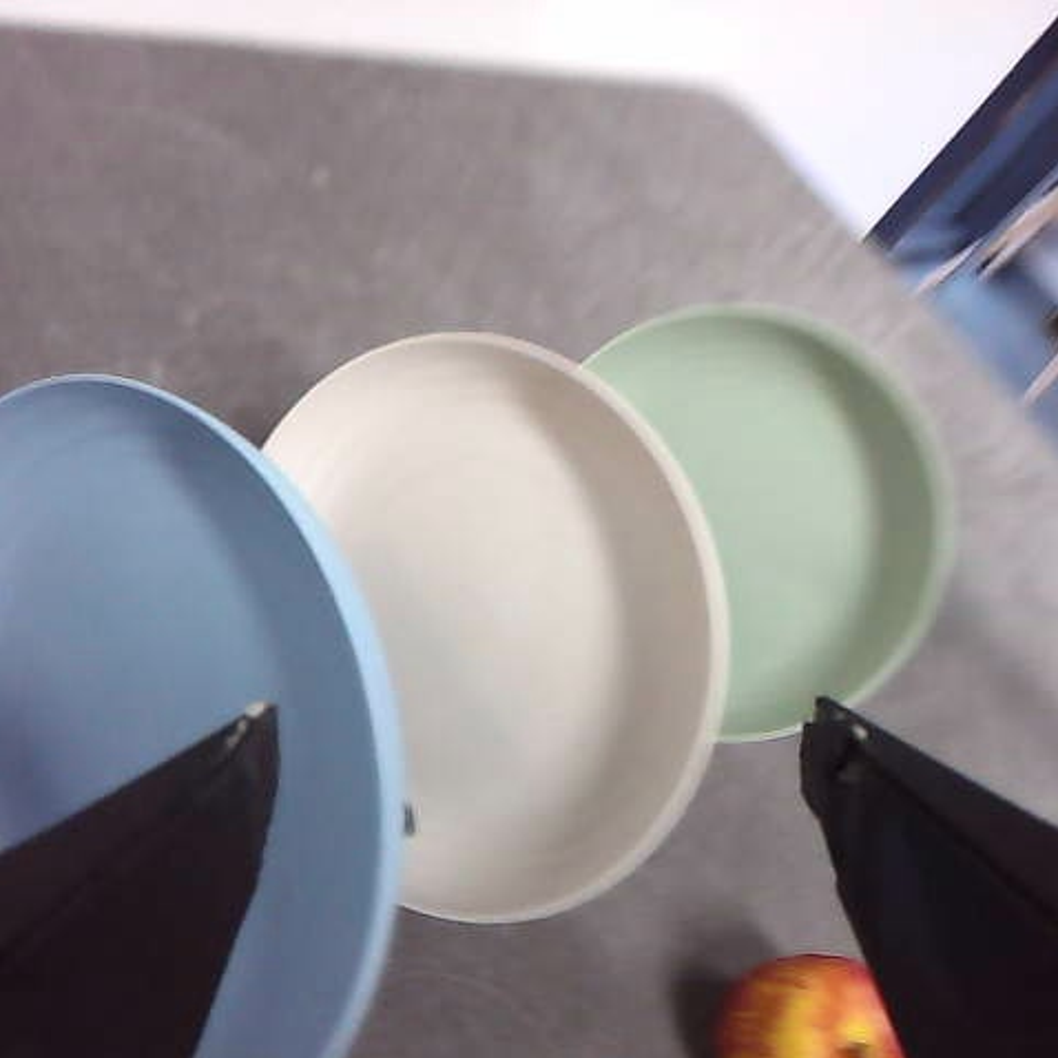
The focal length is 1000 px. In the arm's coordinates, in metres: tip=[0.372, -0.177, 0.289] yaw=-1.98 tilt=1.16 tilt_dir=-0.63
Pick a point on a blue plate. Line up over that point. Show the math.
Blue plate: pixel (89, 642)
Spot straight below the gripper: (294, 1011)
Gap right in the image ≈ -0.066 m
Gap up in the image ≈ 0.108 m
Image right, in the arm's axes = (cos(yaw), sin(yaw)) = (cos(-1.98), sin(-1.98)) = (-0.398, -0.917)
Image up, in the arm's axes = (-sin(yaw), cos(yaw)) = (0.917, -0.398)
Move = gap right · image right + gap up · image up = -0.066 · (-0.398, -0.917) + 0.108 · (0.917, -0.398) = (0.125, 0.018) m
New position = tip + move = (0.372, -0.177) + (0.125, 0.018) = (0.497, -0.159) m
Distance to move = √(0.125² + 0.018²) = 0.126 m
Lined up to begin with (within 0.02 m)? 0.126 ≥ 0.02, so no
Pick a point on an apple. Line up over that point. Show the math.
Apple: pixel (806, 1017)
Spot straight below the gripper: (294, 1011)
Gap right in the image ≈ 0.203 m
Gap up in the image ≈ 0.050 m
Image right, in the arm's axes = (cos(yaw), sin(yaw)) = (cos(-1.98), sin(-1.98)) = (-0.398, -0.917)
Image up, in the arm's axes = (-sin(yaw), cos(yaw)) = (0.917, -0.398)
Move = gap right · image right + gap up · image up = 0.203 · (-0.398, -0.917) + 0.050 · (0.917, -0.398) = (-0.035, -0.206) m
New position = tip + move = (0.372, -0.177) + (-0.035, -0.206) = (0.337, -0.383) m
Distance to move = √((-0.035)² + (-0.206)²) = 0.209 m
Lined up to begin with (within 0.02 m)? 0.209 ≥ 0.02, so no
